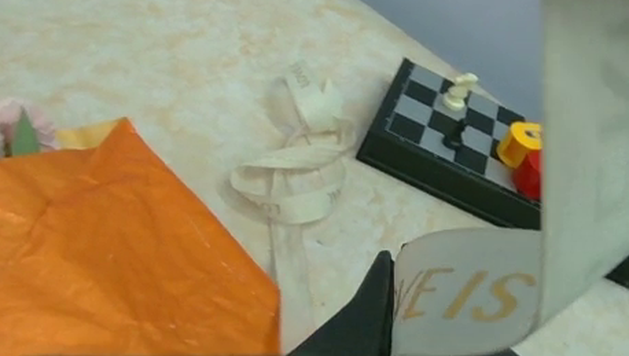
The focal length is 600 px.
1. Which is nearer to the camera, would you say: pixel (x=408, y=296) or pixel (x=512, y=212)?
The closer one is pixel (x=408, y=296).
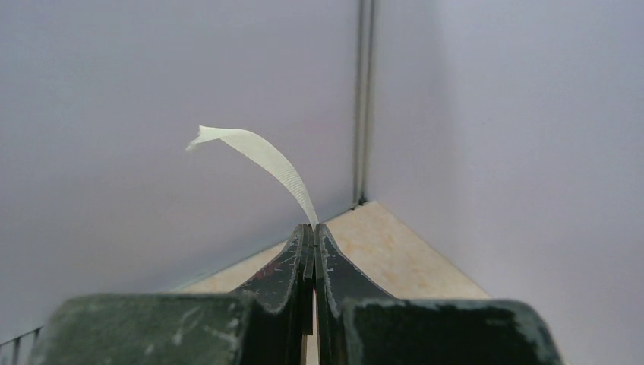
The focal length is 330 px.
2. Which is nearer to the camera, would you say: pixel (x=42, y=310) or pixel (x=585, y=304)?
The closer one is pixel (x=585, y=304).
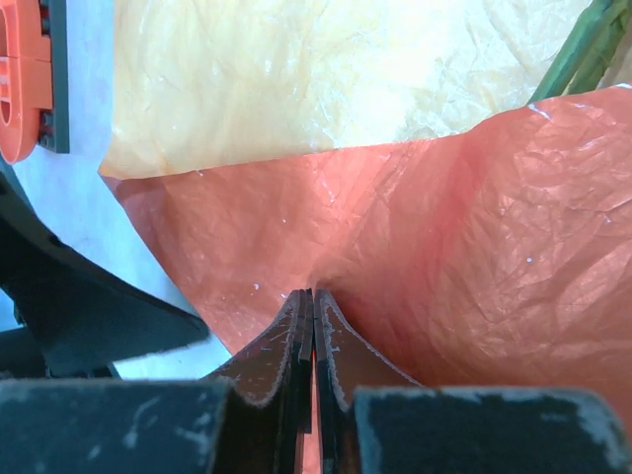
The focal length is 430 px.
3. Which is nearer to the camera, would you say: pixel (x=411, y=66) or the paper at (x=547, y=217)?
The closer one is the paper at (x=547, y=217).
